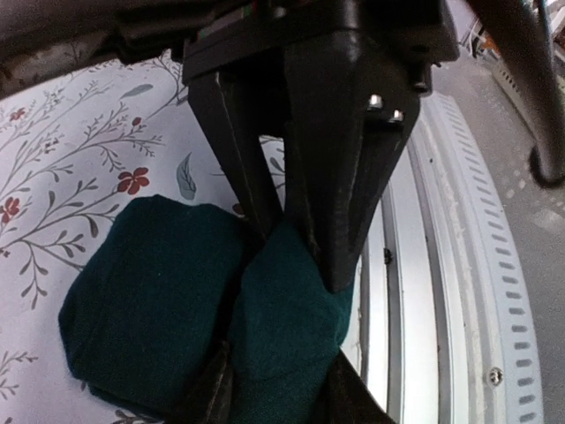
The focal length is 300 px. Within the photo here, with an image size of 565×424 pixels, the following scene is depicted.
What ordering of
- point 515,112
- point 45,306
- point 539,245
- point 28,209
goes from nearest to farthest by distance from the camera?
point 45,306, point 28,209, point 539,245, point 515,112

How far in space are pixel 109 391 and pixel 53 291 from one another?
5.1 centimetres

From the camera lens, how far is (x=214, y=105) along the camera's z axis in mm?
93

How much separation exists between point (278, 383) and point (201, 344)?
0.032 metres

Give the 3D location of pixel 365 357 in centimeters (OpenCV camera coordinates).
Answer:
(3.6, 6.4, 11.4)

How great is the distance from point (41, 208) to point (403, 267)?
18.8 centimetres

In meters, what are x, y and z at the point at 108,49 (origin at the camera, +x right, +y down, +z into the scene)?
(-0.040, -0.037, 0.056)

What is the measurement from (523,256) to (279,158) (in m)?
0.189

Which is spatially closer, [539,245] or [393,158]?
[393,158]

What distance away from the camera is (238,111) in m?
0.095

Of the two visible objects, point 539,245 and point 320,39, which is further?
point 539,245

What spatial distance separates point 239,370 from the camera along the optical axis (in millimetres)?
76

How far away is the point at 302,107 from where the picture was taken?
0.243 feet

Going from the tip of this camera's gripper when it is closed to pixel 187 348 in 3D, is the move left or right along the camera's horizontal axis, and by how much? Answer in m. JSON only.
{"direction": "left", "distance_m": 0.031}

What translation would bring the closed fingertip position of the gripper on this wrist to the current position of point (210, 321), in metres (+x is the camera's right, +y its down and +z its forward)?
(-0.024, -0.013, 0.003)

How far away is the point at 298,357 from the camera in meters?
0.076

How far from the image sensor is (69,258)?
110 millimetres

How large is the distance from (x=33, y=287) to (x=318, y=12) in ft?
0.481

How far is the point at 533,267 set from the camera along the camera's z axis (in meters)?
0.164

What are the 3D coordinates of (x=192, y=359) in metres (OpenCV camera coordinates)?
(-0.029, 0.050, 0.088)

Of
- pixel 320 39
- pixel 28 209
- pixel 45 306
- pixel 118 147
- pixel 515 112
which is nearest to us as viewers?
pixel 320 39

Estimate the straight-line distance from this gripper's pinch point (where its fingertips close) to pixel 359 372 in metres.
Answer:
0.040

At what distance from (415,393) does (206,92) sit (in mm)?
148

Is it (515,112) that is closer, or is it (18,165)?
(18,165)

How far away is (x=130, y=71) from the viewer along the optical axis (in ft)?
0.642

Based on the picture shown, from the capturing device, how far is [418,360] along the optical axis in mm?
116

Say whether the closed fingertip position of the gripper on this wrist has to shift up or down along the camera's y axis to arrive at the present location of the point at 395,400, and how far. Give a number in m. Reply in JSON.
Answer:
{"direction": "down", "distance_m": 0.030}
